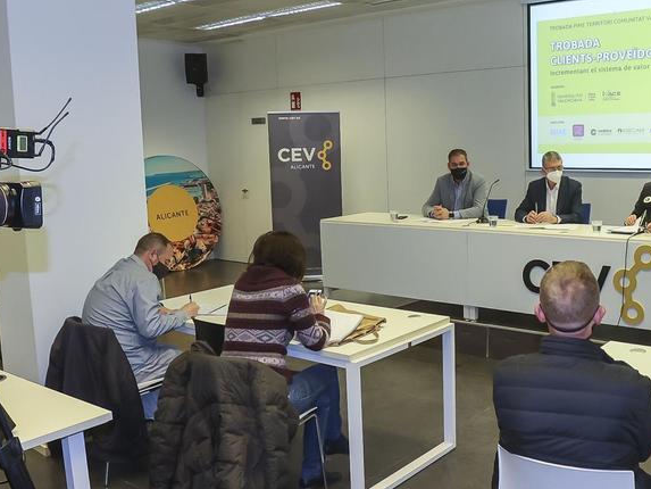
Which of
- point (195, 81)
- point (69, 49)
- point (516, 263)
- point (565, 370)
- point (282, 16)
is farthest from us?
point (195, 81)

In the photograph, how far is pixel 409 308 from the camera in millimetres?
5953

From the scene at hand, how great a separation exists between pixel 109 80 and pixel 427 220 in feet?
8.85

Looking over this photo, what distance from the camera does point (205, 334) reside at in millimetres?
3772

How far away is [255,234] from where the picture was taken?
31.5ft

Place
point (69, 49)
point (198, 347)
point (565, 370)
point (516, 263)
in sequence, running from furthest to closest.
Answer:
point (516, 263) → point (69, 49) → point (198, 347) → point (565, 370)

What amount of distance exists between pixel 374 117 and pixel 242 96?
2.18 m

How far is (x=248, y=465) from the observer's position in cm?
260

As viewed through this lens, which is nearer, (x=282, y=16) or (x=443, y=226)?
(x=443, y=226)

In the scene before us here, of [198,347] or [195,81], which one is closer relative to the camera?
[198,347]

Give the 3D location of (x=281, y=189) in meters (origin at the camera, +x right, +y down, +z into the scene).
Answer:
(-0.45, -0.60, 8.16)

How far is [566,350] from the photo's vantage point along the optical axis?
5.92 feet

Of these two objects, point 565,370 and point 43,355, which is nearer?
point 565,370

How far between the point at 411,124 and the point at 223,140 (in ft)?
10.2

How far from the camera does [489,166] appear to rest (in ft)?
23.3

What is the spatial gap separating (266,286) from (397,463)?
3.70 feet

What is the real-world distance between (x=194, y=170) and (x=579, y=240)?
635cm

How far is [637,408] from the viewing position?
1686 mm

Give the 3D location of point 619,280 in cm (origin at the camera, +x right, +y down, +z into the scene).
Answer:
(183, 22, 435)

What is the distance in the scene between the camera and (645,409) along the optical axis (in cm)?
169

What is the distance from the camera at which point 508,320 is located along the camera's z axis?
523 centimetres

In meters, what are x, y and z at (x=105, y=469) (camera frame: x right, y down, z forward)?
(-1.00, 1.04, 3.65)

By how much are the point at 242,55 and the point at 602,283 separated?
633 centimetres
